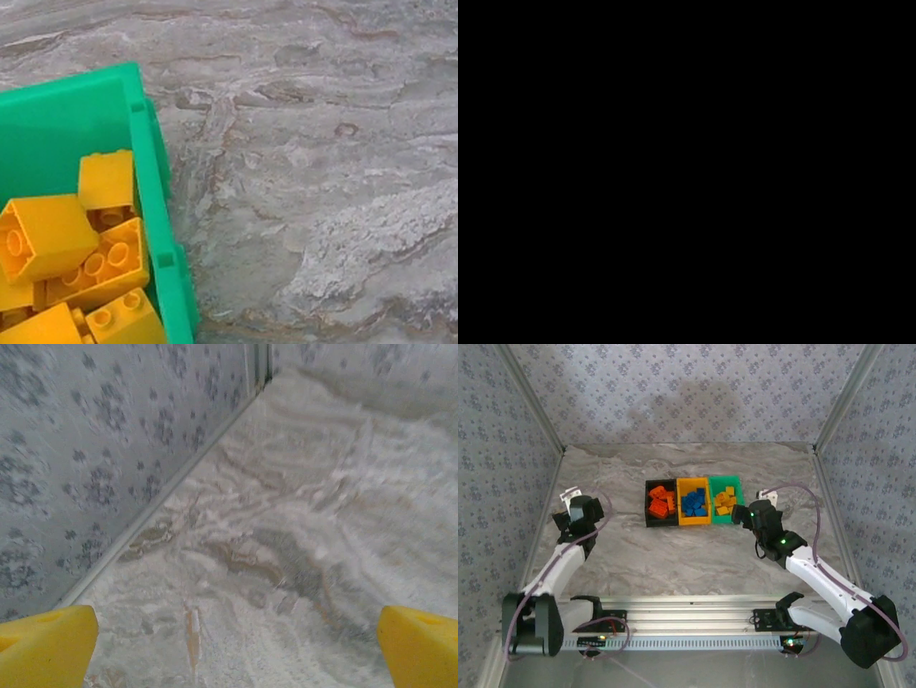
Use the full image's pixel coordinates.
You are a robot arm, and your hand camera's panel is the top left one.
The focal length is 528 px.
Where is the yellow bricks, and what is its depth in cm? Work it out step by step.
Position in the image: (47, 256)
Endpoints: (34, 197), (53, 276)
Span in the image = √((53 - 34)² + (276 - 197)²) = 81 px
Real span ≈ 4.1 cm
Distance = focal length · real span / span in the image = 528 · 4.1 / 81 = 26.7 cm
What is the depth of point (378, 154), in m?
0.319
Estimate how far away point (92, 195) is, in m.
0.294
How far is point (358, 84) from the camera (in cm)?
35.0
